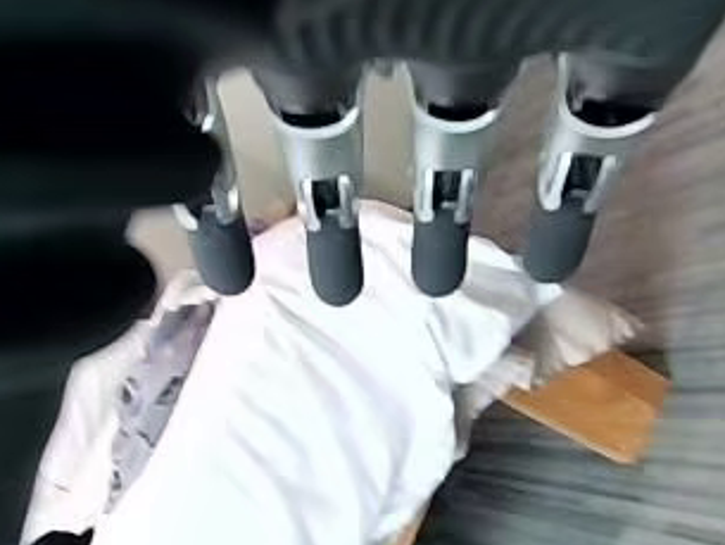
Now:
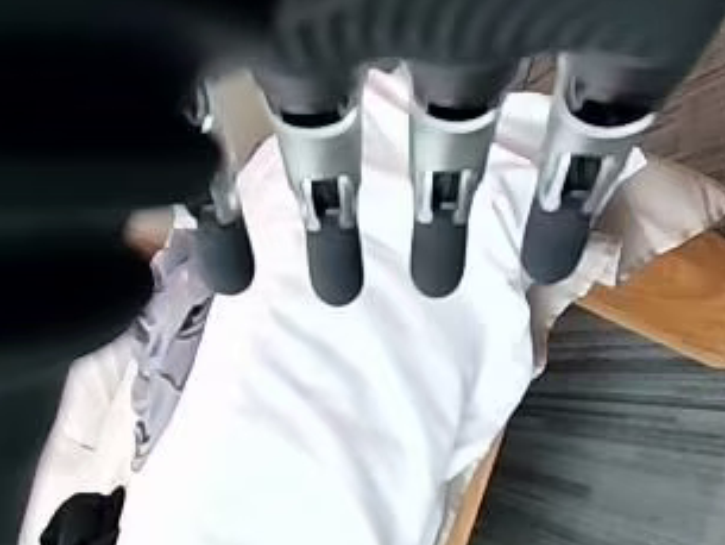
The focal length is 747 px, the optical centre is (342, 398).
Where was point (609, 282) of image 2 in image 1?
[524, 385]
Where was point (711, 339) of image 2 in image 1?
[613, 438]
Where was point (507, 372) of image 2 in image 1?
[432, 454]
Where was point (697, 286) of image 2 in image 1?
[602, 394]
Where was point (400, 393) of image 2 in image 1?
[342, 458]
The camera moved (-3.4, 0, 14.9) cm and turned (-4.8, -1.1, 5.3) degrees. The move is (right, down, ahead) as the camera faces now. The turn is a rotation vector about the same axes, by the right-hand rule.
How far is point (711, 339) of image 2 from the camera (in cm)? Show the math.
Match in image 1: (613, 438)
Lens distortion: small
Corrected for the turn = (613, 438) rotated by (4.8, 1.1, -5.3) degrees = (629, 349)
Parallax in x = 629 - 711 = -82 px
Pixels from centre = 629 - 342 = 287 px
Depth = (focal length * move right - pixels from centre * move ahead) / parallax = (747 * (-3.4) - 287 * 14.9) / (-82) = (-2539.8 - 4276.3) / (-82) = -6816.1 / (-82) = 83.1 cm
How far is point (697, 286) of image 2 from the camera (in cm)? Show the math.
Match in image 1: (602, 394)
Lens distortion: small
Corrected for the turn = (602, 394) rotated by (4.8, 1.1, -5.3) degrees = (615, 306)
Parallax in x = 615 - 697 = -82 px
Pixels from centre = 615 - 342 = 273 px
Depth = (focal length * move right - pixels from centre * move ahead) / parallax = (747 * (-3.4) - 273 * 14.9) / (-82) = (-2539.8 - 4067.7) / (-82) = -6607.5 / (-82) = 80.6 cm
